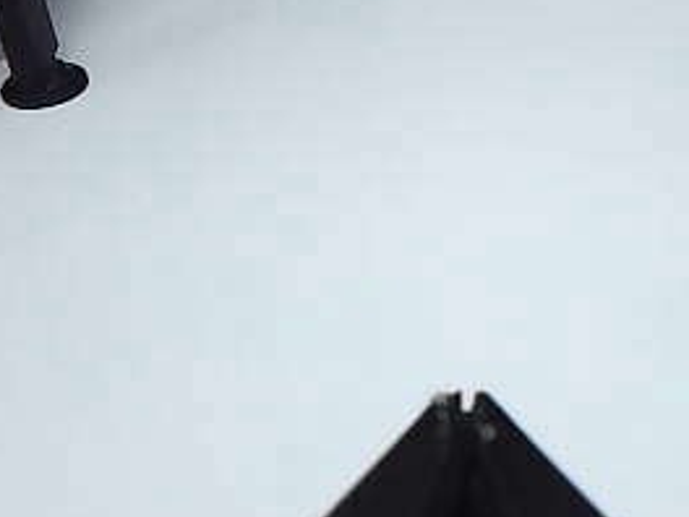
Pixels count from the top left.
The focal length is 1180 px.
Question: If you stretched a string from point (197, 152) straight to point (157, 97), how long would it be?
Answer: ~1.6 inches

Question: Is point (416, 228) or point (217, 95) the nearer one?
Answer: point (416, 228)

Question: Check whether the distance from the camera to point (551, 84) is below 27 inches. (Y/N)
Answer: Y

